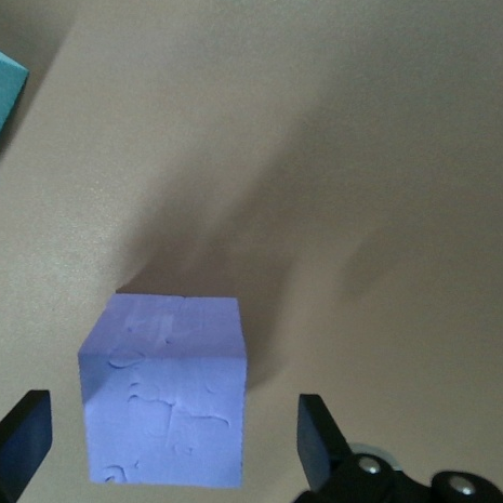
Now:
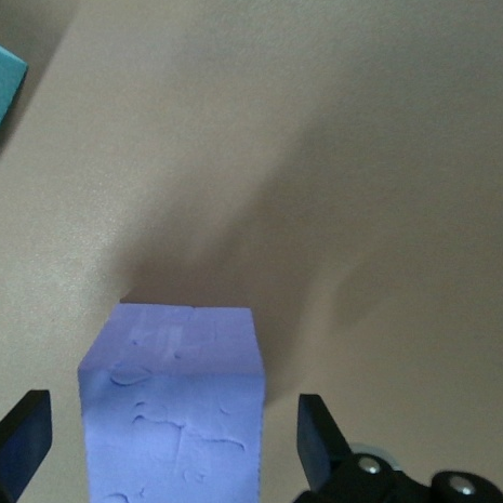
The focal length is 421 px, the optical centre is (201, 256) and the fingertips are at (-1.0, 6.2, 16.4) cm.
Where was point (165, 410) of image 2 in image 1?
[157, 390]
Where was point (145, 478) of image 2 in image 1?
[139, 451]
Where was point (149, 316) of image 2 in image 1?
[143, 305]
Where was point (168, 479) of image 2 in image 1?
[160, 452]
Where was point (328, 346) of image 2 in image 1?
[313, 332]
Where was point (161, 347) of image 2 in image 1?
[154, 334]
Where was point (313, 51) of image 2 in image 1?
[294, 60]
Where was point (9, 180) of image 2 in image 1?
[11, 178]
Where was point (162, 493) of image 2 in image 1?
[155, 465]
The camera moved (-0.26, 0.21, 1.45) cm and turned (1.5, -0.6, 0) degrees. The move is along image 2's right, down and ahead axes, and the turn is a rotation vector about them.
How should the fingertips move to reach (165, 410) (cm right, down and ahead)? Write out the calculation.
In image 1: (157, 390)
Lens distortion: small
Corrected for the turn = (157, 390) rotated by (-1.5, 0.6, 0) degrees = (161, 402)
Disparity in y = 402 - 410 = -8 px, too small to triangulate
Depth ≈ 14.2 cm
Right of the camera = (x - centre x) * depth / focal length = (165 - 201) * 14.2 / 421 = -1.2 cm
Down from the camera = (y - centre y) * depth / focal length = (410 - 256) * 14.2 / 421 = 5.2 cm
Offset = (right, down, depth) - fingertips = (-1.2, 5.2, 14.2) - (-1.0, 6.2, 16.4) = (-0.2, -1.0, -2.2) cm
Between the fingers? maybe
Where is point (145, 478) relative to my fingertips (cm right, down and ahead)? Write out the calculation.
In image 1: (139, 451)
Lens distortion: small
Corrected for the turn = (139, 451) rotated by (-1.5, 0.6, 0) degrees = (143, 464)
Disparity in y = 464 - 478 = -14 px
Pixels from centre = 464 - 256 = 208 px
Depth = (focal length * move down - pixels from centre * move ahead) / disparity = (421 * 0.21 - 208 * 1.45) / (-14) = (88.41 - 301.6) / (-14) = -213.19 / (-14) = 15.2 cm
Right of the camera = (x - centre x) * depth / focal length = (145 - 201) * 15.2 / 421 = -2.0 cm
Down from the camera = (y - centre y) * depth / focal length = (478 - 256) * 15.2 / 421 = 8.0 cm
Offset = (right, down, depth) - fingertips = (-2.0, 8.0, 15.2) - (-1.0, 6.2, 16.4) = (-1.0, 1.8, -1.2) cm
Between the fingers? no
